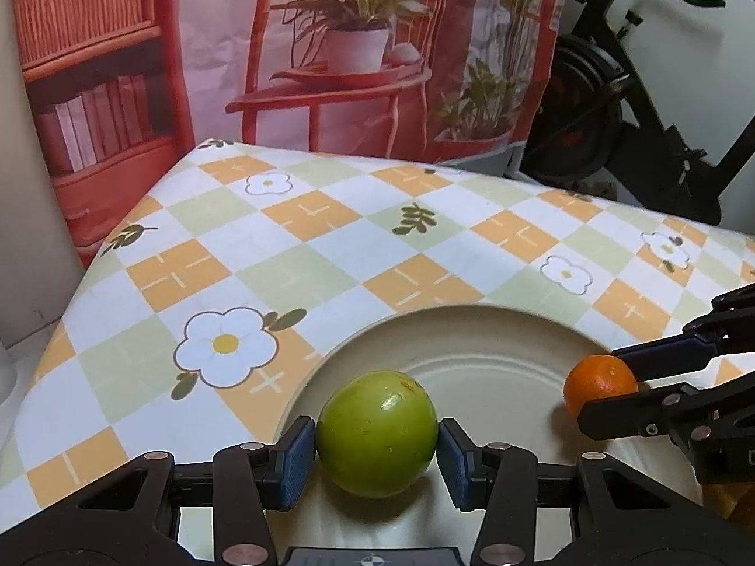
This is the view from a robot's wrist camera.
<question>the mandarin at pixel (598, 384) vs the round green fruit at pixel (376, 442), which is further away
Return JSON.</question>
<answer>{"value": "mandarin"}</answer>
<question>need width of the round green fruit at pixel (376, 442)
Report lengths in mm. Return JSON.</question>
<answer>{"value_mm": 44}</answer>
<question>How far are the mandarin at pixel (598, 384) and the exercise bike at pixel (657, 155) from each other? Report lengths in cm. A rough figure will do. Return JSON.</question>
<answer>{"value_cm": 121}</answer>
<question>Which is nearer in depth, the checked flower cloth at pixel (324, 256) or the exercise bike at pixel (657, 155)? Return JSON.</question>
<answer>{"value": "checked flower cloth"}</answer>
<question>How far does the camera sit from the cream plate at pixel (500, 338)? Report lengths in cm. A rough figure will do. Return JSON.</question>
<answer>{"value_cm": 22}</answer>
